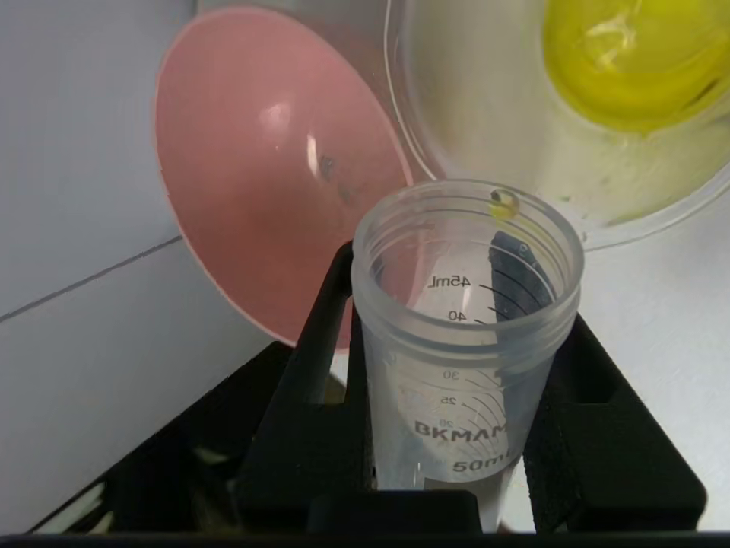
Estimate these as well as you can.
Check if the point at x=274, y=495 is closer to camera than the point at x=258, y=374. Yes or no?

yes

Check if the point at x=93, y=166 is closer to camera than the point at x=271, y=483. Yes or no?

no

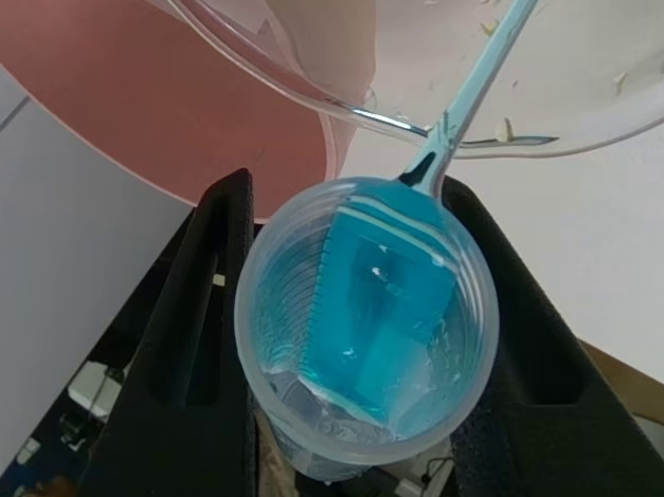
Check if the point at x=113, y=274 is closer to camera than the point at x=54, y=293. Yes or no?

no

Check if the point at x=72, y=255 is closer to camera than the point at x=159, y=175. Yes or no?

no

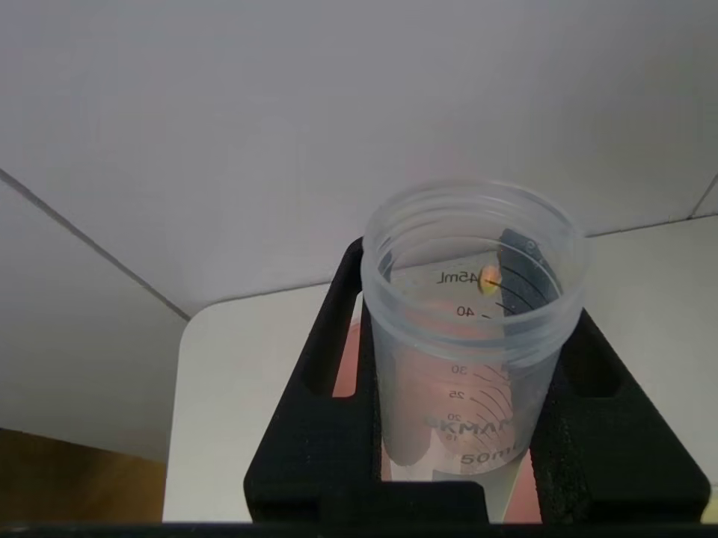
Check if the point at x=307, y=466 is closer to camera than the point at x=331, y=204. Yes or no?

yes

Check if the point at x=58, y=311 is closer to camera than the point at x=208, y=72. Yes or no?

no

